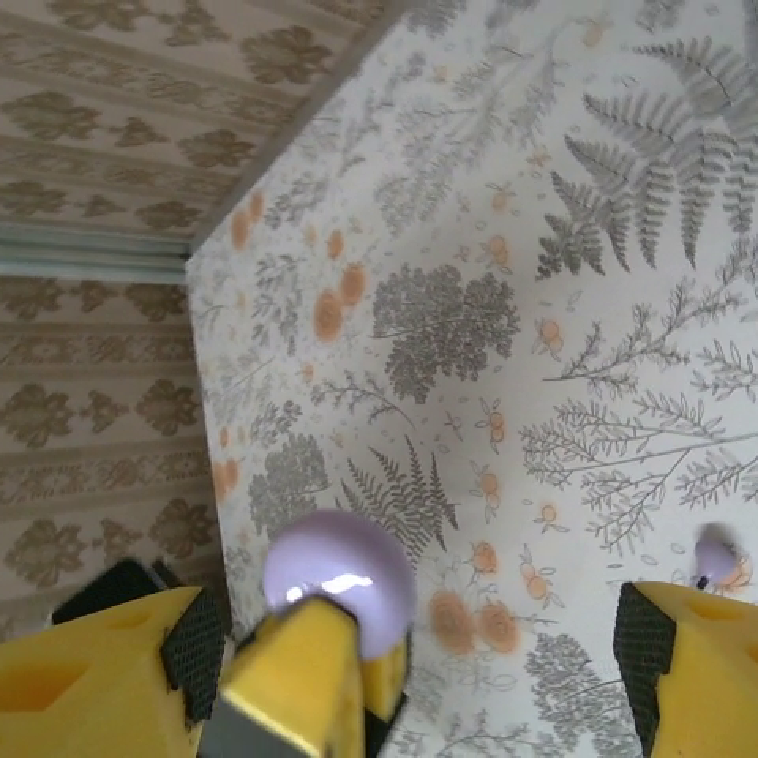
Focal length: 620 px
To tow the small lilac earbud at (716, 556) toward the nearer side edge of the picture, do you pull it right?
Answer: yes
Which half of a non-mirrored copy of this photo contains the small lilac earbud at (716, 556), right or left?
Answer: right
